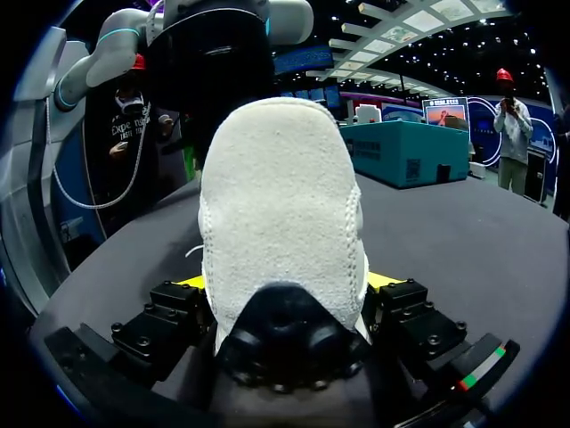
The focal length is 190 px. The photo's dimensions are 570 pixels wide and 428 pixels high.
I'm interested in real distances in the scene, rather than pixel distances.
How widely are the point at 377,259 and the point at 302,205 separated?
0.14 m

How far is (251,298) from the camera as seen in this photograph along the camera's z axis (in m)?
0.06

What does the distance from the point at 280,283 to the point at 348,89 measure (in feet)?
25.83

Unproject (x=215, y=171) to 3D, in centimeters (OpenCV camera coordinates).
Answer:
(-2.8, -1.3, 6.7)

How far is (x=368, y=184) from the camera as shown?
0.40 m

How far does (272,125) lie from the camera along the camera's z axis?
6.8 centimetres

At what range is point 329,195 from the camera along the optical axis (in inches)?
2.59

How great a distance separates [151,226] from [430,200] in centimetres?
52.1

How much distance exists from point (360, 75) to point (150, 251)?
328.74 inches

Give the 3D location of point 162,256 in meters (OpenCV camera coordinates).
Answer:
(-0.160, 0.065, 0.194)

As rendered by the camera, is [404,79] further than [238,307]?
Yes

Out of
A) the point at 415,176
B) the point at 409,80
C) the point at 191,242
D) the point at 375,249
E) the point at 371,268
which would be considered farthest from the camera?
the point at 409,80

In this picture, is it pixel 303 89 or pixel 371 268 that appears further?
pixel 303 89

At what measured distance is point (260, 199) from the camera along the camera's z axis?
0.06m

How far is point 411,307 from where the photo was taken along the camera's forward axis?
0.192 feet

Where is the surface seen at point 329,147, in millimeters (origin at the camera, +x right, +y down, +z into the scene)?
(15, -22, 69)

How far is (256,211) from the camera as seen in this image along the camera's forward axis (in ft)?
0.21

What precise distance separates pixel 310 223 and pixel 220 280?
3.8 centimetres

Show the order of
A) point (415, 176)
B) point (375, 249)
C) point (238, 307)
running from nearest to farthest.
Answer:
point (238, 307), point (375, 249), point (415, 176)

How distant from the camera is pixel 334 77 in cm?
602.1

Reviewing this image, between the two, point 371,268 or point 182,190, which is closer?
point 371,268

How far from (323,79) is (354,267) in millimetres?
7871

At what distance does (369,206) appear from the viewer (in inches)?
11.23
